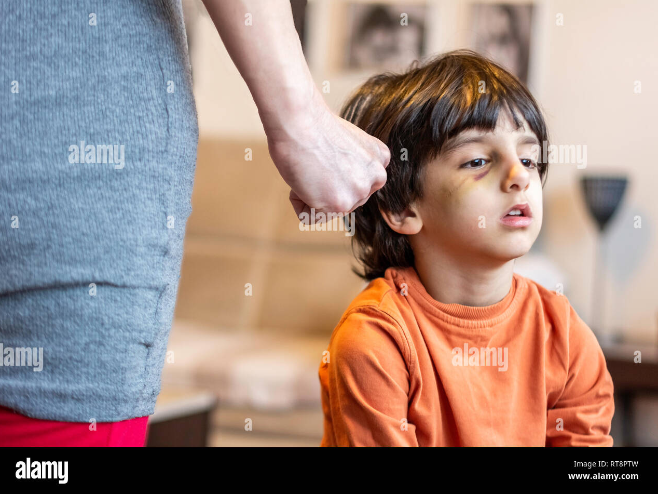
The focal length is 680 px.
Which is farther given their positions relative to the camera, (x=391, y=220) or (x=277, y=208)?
(x=277, y=208)

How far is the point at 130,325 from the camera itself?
59cm

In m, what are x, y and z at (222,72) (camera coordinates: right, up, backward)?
(-0.56, 0.92, -3.57)

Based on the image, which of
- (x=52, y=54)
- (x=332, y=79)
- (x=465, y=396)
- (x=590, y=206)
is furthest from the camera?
(x=332, y=79)

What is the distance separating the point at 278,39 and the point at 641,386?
2.31m

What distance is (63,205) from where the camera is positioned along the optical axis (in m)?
0.56

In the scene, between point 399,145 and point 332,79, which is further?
point 332,79

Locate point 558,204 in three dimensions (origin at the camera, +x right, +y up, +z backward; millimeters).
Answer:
(1020, 189, -3021)

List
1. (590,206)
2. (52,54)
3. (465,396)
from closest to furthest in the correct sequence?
(52,54) → (465,396) → (590,206)

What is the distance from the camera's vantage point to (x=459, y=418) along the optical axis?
2.80 ft

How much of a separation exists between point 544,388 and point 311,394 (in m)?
1.57

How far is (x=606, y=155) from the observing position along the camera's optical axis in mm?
2884

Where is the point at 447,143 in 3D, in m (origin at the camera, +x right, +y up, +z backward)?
(0.16, 0.14, -0.90)

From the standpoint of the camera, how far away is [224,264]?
302 centimetres

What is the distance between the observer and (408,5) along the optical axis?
10.6ft

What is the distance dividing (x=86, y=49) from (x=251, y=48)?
5.5 inches

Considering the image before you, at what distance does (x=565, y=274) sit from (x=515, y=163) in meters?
2.31

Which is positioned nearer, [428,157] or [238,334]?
[428,157]

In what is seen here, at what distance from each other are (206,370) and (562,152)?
198 centimetres

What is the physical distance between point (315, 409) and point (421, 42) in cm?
183

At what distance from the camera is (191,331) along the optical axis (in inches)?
113

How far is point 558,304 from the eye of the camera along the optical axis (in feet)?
3.12

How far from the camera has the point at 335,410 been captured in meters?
0.88
